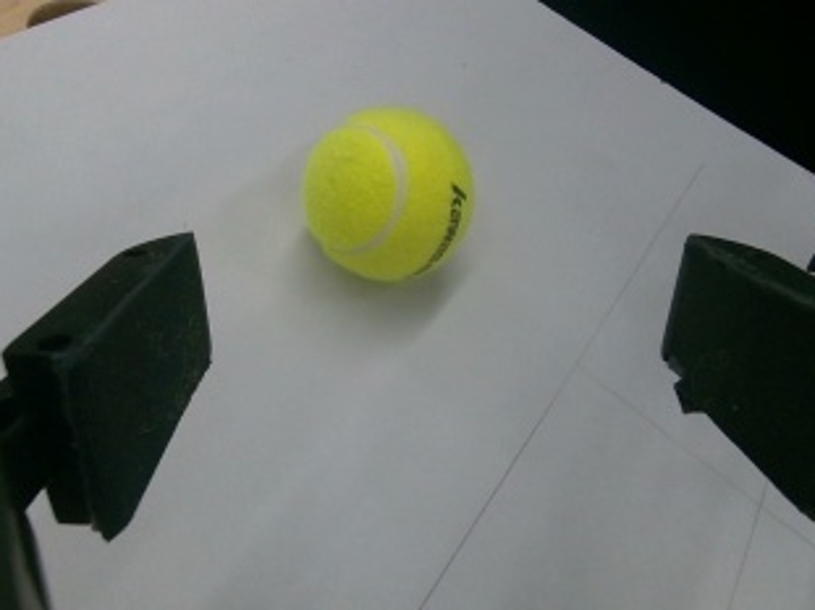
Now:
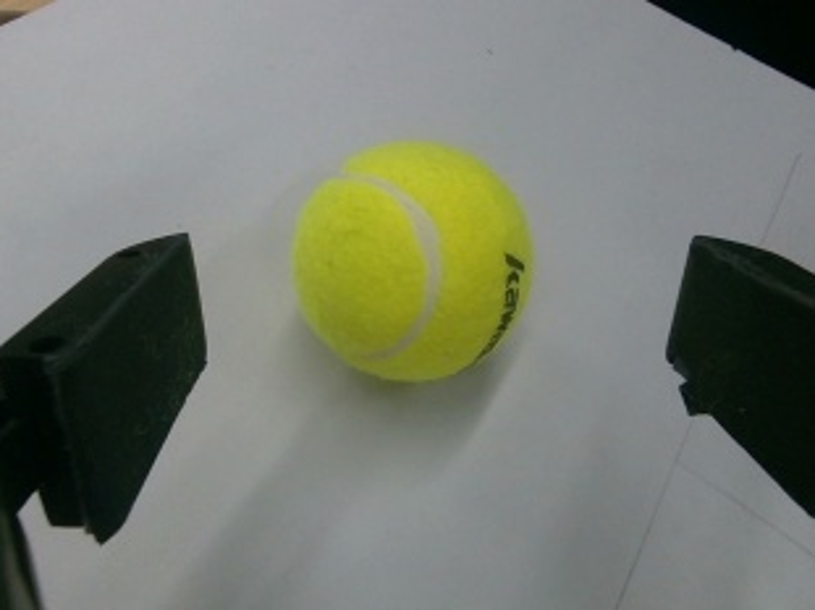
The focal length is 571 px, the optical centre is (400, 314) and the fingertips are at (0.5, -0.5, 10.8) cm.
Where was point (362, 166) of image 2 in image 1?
[359, 119]
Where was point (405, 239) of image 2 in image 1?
[384, 164]
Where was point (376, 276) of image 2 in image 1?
[362, 188]
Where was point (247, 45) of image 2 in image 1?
[267, 45]
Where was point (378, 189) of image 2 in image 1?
[368, 133]
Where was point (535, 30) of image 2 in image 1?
[503, 52]
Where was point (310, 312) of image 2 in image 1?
[313, 220]
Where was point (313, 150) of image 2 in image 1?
[318, 126]
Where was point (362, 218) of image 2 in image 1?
[356, 150]
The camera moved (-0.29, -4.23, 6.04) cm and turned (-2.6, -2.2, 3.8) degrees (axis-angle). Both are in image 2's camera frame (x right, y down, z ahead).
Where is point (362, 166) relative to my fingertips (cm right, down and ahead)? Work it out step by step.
In image 1: (359, 119)
Lens distortion: small
With the camera's turn undone = (359, 119) rotated by (2.6, 2.2, -3.8) degrees = (367, 93)
Disparity in y = 93 - 166 = -73 px
Pixels from centre = 93 - 314 = -221 px
Depth = (focal length * move down - pixels from centre * move ahead) / disparity = (571 * (-4.23) - (-221) * 6.04) / (-73) = (-2415.33 - (-1334.84)) / (-73) = -1080.49 / (-73) = 14.8 cm
Right of the camera = (x - centre x) * depth / focal length = (362 - 400) * 14.8 / 571 = -1.0 cm
Down from the camera = (y - centre y) * depth / focal length = (166 - 314) * 14.8 / 571 = -3.8 cm
From the fingertips = (right, down, depth) - fingertips = (-1.0, -3.8, 14.8) - (0.5, -0.5, 10.8) = (-1.5, -3.3, 4.0) cm
Would the fingertips close on that exact spot? no
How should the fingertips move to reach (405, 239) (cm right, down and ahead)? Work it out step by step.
In image 1: (384, 164)
Lens distortion: small
With the camera's turn undone = (384, 164) rotated by (2.6, 2.2, -3.8) degrees = (395, 137)
Disparity in y = 137 - 239 = -102 px
Pixels from centre = 137 - 314 = -177 px
Depth = (focal length * move down - pixels from centre * move ahead) / disparity = (571 * (-4.23) - (-177) * 6.04) / (-102) = (-2415.33 - (-1069.08)) / (-102) = -1346.25 / (-102) = 13.2 cm
Right of the camera = (x - centre x) * depth / focal length = (405 - 400) * 13.2 / 571 = 0.1 cm
Down from the camera = (y - centre y) * depth / focal length = (239 - 314) * 13.2 / 571 = -1.7 cm
From the fingertips = (right, down, depth) - fingertips = (0.1, -1.7, 13.2) - (0.5, -0.5, 10.8) = (-0.4, -1.2, 2.4) cm
Would the fingertips close on that exact spot? no
